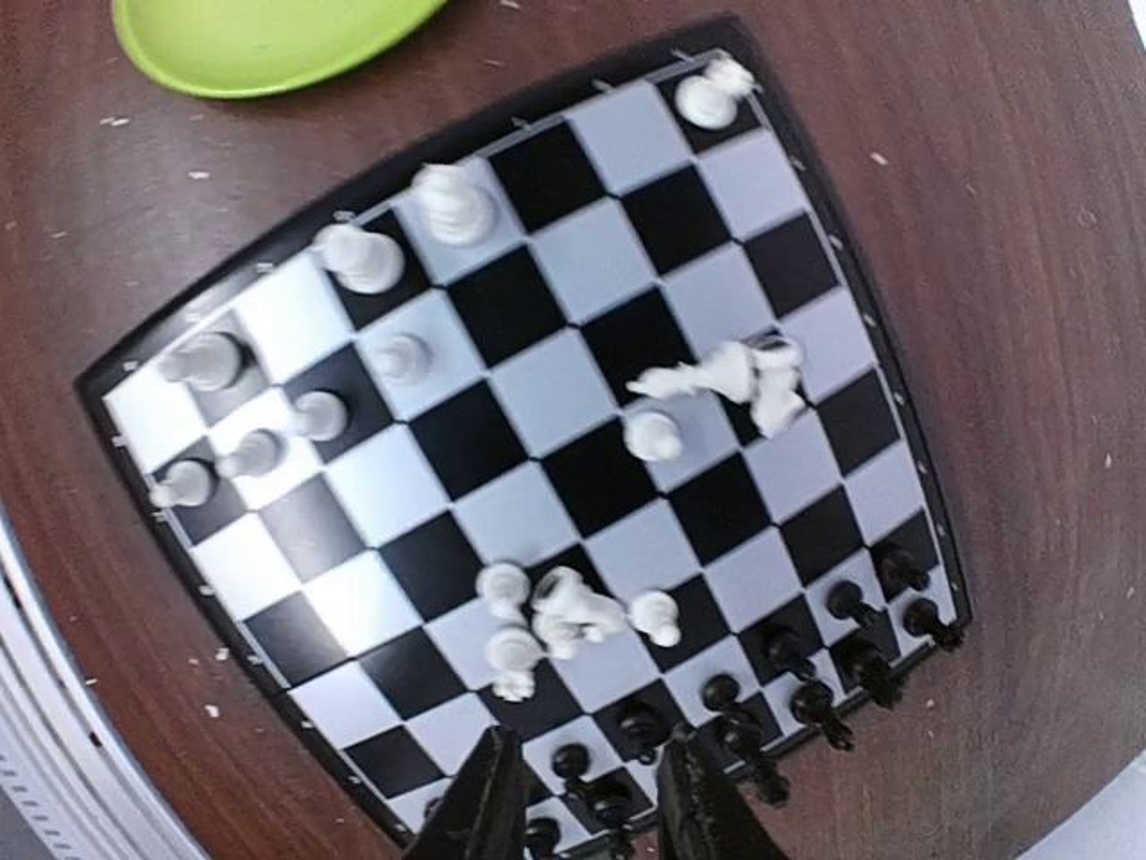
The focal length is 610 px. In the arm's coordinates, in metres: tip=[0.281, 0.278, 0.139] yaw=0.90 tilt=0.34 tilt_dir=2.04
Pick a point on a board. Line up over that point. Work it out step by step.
Board: pixel (654, 240)
Going straight down, the gripper lands at: (543, 554)
Gap right in the image: about 0.038 m
Gap up in the image: about 0.103 m
Image right, in the arm's axes = (cos(yaw), sin(yaw)) = (cos(0.90), sin(0.90)) = (0.622, 0.783)
Image up, in the arm's axes = (-sin(yaw), cos(yaw)) = (-0.783, 0.622)
Move = gap right * image right + gap up * image up = 0.038 * (0.622, 0.783) + 0.103 * (-0.783, 0.622) = (-0.057, 0.094) m
New position = tip + move = (0.281, 0.278) + (-0.057, 0.094) = (0.224, 0.372) m
Length of the move = sqrt((-0.057)^2 + 0.094^2) = 0.110 m
Lined up to begin with (within 0.02 m)? 0.110 >= 0.02, so no
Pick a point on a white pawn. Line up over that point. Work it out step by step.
White pawn: pixel (208, 362)
Going straight down, the gripper lands at: (543, 554)
Gap right in the image: about -0.107 m
Gap up in the image: about 0.069 m
Image right, in the arm's axes = (cos(yaw), sin(yaw)) = (cos(0.90), sin(0.90)) = (0.622, 0.783)
Image up, in the arm's axes = (-sin(yaw), cos(yaw)) = (-0.783, 0.622)
Move = gap right * image right + gap up * image up = -0.107 * (0.622, 0.783) + 0.069 * (-0.783, 0.622) = (-0.121, -0.041) m
New position = tip + move = (0.281, 0.278) + (-0.121, -0.041) = (0.160, 0.237) m
Length of the move = sqrt((-0.121)^2 + (-0.041)^2) = 0.128 m
Lined up to begin with (within 0.02 m)? 0.128 >= 0.02, so no
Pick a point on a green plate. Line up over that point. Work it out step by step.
Green plate: pixel (221, 49)
Going straight down, the gripper lands at: (543, 554)
Gap right in the image: about -0.119 m
Gap up in the image: about 0.188 m
Image right, in the arm's axes = (cos(yaw), sin(yaw)) = (cos(0.90), sin(0.90)) = (0.622, 0.783)
Image up, in the arm's axes = (-sin(yaw), cos(yaw)) = (-0.783, 0.622)
Move = gap right * image right + gap up * image up = -0.119 * (0.622, 0.783) + 0.188 * (-0.783, 0.622) = (-0.221, 0.024) m
New position = tip + move = (0.281, 0.278) + (-0.221, 0.024) = (0.060, 0.302) m
Length of the move = sqrt((-0.221)^2 + 0.024^2) = 0.222 m
Lined up to begin with (within 0.02 m)? 0.222 >= 0.02, so no
